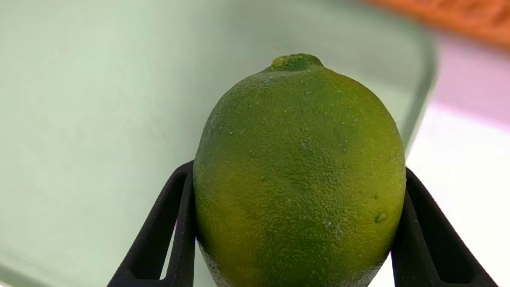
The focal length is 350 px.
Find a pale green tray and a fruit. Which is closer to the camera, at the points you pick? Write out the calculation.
Pale green tray: pixel (71, 80), depth ≈ 25.9 cm
Fruit: pixel (299, 166), depth ≈ 8.6 cm
Compare the depths: 8.6 < 25.9
Closer to the camera: fruit
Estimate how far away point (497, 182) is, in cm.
22.6
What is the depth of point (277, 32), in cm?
24.0
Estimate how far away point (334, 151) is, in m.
0.087
